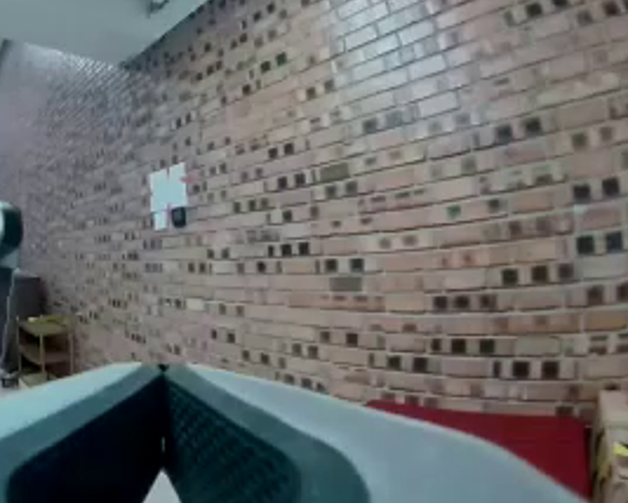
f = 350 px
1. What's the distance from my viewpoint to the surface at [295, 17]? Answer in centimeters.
123.8 centimeters
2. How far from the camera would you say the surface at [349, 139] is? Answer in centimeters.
120.3 centimeters
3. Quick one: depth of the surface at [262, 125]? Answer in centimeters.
136.8 centimeters
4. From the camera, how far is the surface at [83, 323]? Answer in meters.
2.224 meters
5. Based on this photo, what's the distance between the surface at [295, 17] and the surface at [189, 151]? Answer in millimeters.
782 millimeters
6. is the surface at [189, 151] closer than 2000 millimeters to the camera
yep
